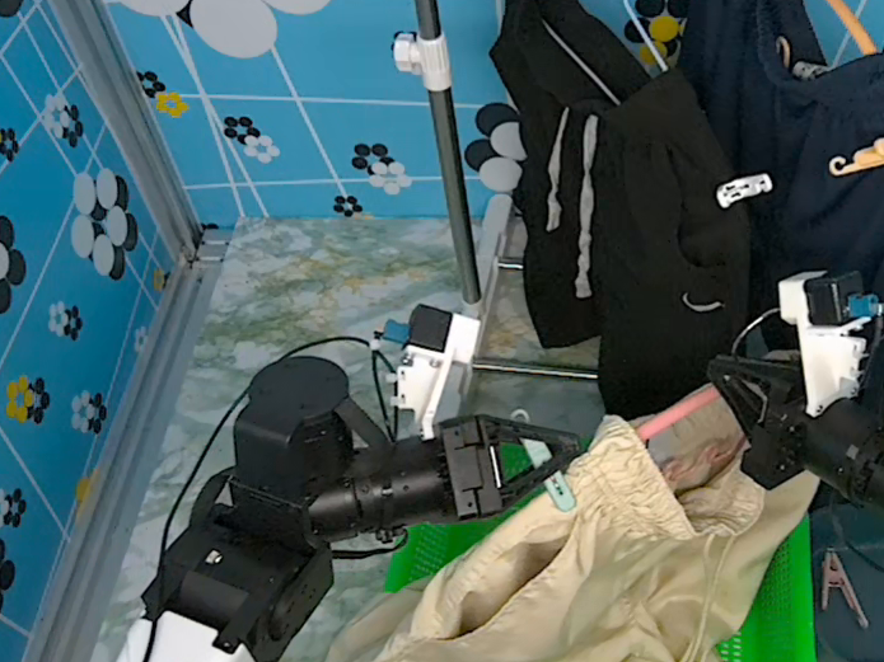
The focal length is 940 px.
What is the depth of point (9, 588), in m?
0.905
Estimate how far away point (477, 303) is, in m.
1.084
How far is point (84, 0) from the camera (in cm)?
97.4
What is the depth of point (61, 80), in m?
0.993
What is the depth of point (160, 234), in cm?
122.7
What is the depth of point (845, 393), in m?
0.633
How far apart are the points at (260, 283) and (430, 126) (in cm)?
41.7
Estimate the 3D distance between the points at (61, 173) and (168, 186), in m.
0.183
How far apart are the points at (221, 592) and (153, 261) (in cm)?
80.3
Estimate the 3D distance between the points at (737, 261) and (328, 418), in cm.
35.8
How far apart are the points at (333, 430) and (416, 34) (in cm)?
41.7
